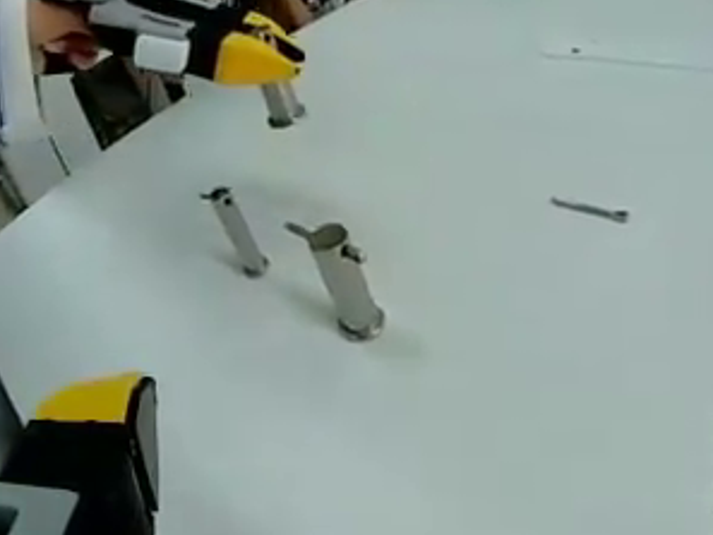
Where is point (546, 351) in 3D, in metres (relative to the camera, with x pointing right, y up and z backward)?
(0.090, -0.043, -0.234)

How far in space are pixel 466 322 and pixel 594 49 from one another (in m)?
0.385

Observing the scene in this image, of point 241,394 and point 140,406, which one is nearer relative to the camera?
point 140,406

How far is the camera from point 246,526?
0.672 ft

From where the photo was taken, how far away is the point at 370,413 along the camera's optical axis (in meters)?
0.236

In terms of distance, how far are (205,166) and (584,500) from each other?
1.387ft

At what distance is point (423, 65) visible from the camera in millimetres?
534

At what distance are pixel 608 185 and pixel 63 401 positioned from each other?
322 mm

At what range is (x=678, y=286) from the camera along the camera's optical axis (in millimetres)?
232

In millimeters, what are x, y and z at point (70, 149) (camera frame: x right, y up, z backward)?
(-1132, 398, -1737)

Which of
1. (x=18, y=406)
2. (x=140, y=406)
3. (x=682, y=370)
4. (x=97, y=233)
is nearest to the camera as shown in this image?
(x=140, y=406)

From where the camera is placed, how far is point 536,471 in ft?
0.628

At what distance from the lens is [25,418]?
0.277 m

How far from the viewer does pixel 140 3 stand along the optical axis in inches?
10.84

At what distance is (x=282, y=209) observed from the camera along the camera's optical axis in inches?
15.10

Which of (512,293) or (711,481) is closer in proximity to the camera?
(711,481)

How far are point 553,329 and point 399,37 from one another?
52.0 cm

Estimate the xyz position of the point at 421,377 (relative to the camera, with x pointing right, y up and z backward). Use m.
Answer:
(0.030, -0.055, -0.244)

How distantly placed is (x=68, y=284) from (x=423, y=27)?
0.547 m

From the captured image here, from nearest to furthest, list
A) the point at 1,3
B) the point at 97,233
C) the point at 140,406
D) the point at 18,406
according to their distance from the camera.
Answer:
1. the point at 140,406
2. the point at 1,3
3. the point at 18,406
4. the point at 97,233

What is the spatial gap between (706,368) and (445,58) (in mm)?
450

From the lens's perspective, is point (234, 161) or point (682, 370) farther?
point (234, 161)

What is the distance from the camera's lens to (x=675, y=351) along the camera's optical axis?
8.16 inches
